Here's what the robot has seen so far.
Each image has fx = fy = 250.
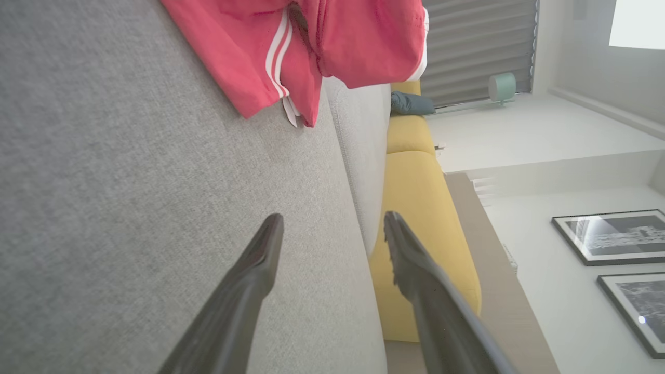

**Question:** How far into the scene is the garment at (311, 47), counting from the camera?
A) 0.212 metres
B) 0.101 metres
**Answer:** A

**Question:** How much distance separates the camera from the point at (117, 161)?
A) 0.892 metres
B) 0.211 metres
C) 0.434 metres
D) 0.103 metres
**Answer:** D

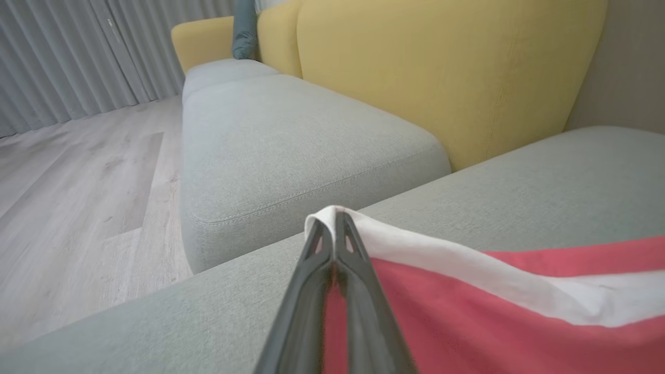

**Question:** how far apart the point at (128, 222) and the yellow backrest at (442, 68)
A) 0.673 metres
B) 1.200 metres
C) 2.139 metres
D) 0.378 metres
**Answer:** B

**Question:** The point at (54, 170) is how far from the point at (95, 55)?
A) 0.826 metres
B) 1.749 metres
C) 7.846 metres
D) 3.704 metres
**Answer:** B

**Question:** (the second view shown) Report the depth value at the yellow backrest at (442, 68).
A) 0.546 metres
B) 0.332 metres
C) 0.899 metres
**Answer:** A

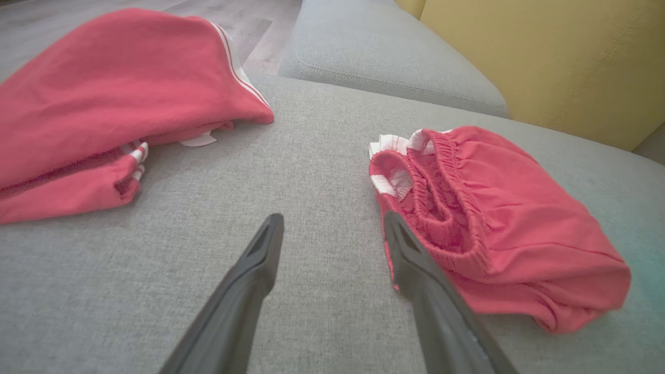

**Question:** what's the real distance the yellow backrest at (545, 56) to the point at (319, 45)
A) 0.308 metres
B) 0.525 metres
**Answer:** B

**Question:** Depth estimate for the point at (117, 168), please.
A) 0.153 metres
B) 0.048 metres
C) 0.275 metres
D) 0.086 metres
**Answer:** A

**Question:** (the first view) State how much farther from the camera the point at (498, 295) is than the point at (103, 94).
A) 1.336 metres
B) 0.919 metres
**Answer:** B

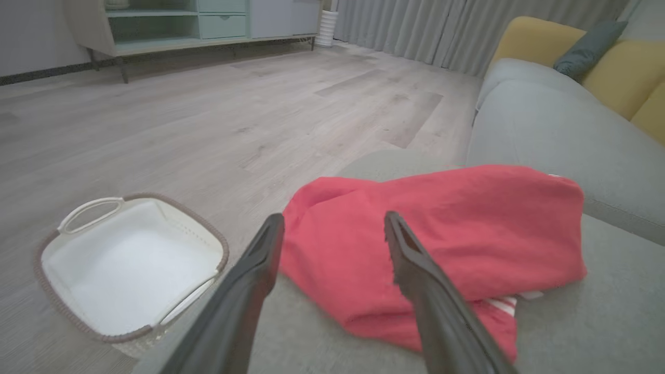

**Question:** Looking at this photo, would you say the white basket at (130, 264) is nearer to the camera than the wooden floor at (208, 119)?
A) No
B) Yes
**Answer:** B

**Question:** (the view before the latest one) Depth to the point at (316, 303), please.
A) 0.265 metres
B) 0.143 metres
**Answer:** B

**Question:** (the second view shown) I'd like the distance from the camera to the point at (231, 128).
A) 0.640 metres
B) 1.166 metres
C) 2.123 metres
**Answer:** A

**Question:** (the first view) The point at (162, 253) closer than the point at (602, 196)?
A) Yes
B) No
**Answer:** A

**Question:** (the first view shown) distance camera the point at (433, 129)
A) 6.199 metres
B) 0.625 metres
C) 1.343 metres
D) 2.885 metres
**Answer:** D

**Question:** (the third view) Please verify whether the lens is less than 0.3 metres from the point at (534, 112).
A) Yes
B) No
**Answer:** B

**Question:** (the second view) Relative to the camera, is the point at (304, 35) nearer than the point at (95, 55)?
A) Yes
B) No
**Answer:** A

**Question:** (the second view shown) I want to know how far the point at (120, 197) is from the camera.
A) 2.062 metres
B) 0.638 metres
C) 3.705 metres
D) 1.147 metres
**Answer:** D

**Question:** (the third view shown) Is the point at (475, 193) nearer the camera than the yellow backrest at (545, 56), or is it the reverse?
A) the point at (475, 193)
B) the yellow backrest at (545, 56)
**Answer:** A

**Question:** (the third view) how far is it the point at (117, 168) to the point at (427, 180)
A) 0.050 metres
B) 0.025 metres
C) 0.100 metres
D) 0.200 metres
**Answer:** D

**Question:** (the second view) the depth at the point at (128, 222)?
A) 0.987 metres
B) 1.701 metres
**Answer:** A

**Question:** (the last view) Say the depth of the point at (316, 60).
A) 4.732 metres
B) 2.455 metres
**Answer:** B

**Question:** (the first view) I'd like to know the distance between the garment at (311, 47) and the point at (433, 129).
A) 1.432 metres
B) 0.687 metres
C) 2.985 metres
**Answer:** C

